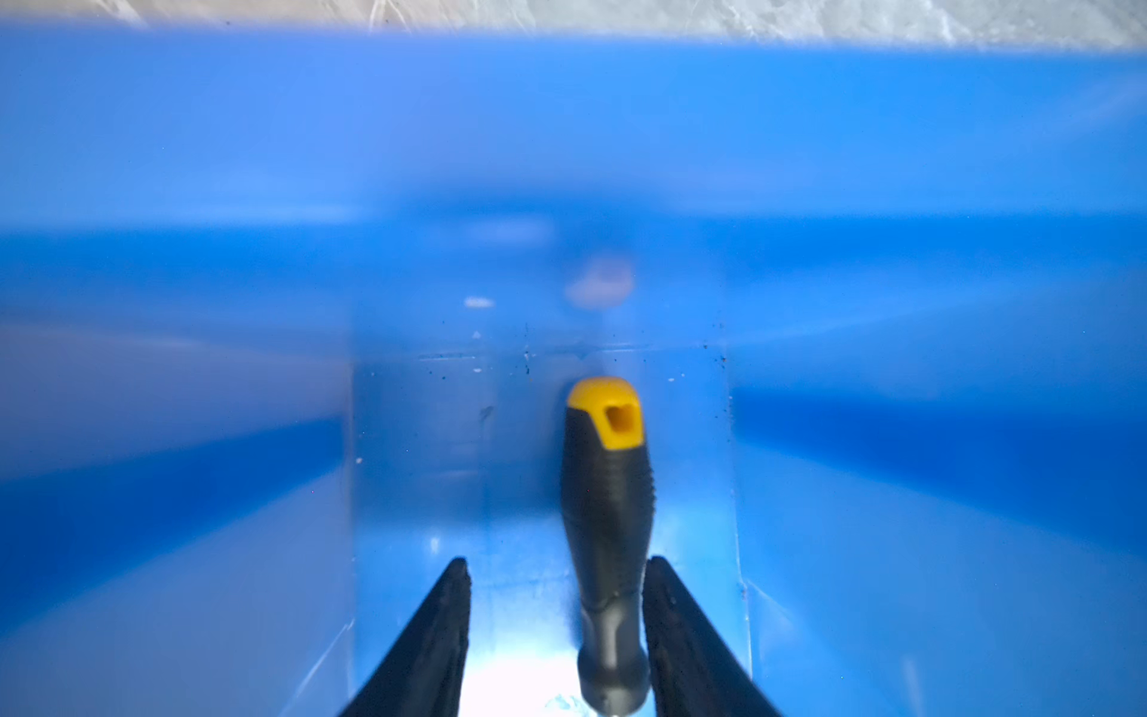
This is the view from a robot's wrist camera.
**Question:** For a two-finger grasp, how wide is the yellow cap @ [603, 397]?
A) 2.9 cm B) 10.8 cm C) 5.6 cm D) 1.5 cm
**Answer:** D)

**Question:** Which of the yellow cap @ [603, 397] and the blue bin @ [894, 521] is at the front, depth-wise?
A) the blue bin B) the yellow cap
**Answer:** A)

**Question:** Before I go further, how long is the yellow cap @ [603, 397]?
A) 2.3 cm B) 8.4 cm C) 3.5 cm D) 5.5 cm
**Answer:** A)

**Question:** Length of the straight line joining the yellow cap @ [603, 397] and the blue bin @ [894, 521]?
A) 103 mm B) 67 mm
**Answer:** B)

